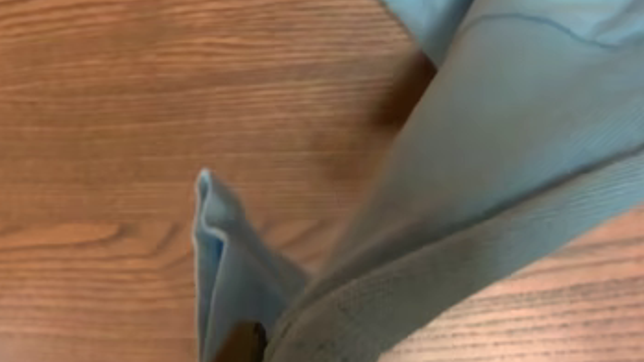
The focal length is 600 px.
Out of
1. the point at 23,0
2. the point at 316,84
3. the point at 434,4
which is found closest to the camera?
the point at 434,4

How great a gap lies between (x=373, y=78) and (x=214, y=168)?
110 mm

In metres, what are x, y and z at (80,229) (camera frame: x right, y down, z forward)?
(-0.162, 0.033, 0.393)

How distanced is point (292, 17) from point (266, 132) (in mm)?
68

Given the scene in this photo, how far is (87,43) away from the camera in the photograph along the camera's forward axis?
1.179ft

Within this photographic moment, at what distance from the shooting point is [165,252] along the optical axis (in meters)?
0.383

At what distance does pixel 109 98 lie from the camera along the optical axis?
36.6cm

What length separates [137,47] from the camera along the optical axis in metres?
0.354

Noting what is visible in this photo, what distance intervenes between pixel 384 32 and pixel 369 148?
0.212ft

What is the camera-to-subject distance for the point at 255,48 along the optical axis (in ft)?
1.113

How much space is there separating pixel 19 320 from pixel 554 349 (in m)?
0.353

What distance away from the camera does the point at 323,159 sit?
1.139ft

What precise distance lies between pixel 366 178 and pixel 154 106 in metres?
0.136

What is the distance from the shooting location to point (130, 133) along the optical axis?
1.209 feet

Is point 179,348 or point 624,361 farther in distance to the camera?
point 179,348

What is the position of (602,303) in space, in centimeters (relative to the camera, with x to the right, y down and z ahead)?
(14.8, 6.5, 33.5)

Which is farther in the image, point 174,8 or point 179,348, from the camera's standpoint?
point 179,348

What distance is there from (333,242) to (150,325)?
5.55 inches

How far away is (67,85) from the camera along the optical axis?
1.212 ft

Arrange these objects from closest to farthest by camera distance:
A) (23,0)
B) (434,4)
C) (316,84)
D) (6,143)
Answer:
(434,4) < (316,84) < (23,0) < (6,143)

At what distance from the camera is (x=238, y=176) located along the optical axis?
1.181ft

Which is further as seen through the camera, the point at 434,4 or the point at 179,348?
the point at 179,348

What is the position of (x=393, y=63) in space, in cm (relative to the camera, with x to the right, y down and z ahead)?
(3.9, -6.4, 32.6)
